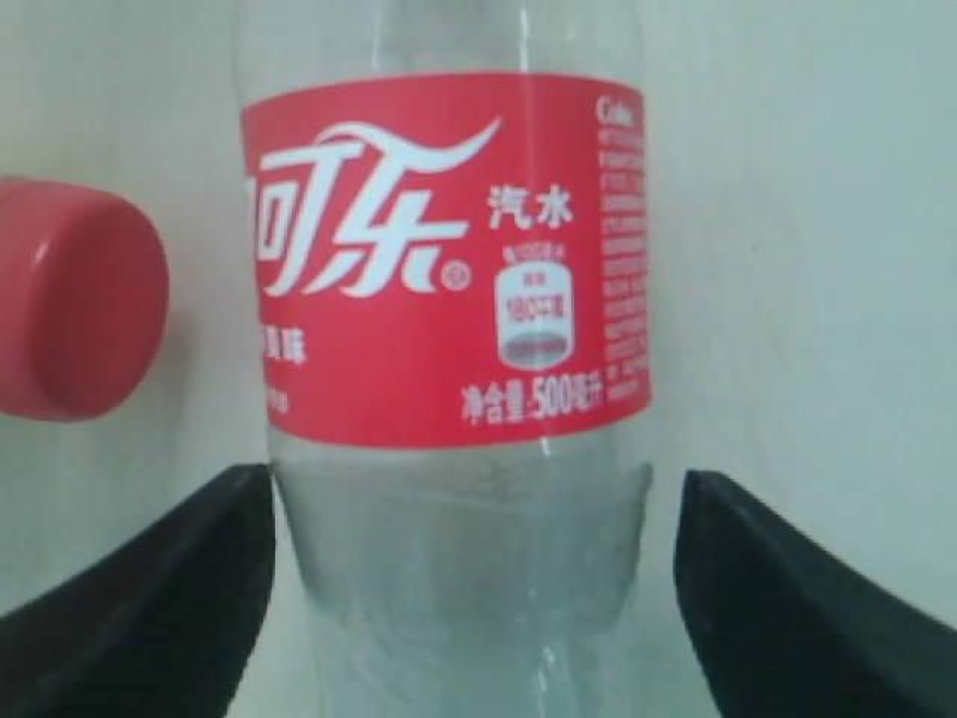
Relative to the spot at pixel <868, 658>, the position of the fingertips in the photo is higher.
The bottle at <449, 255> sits 52 mm from the gripper's fingertips.
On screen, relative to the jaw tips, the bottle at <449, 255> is higher.
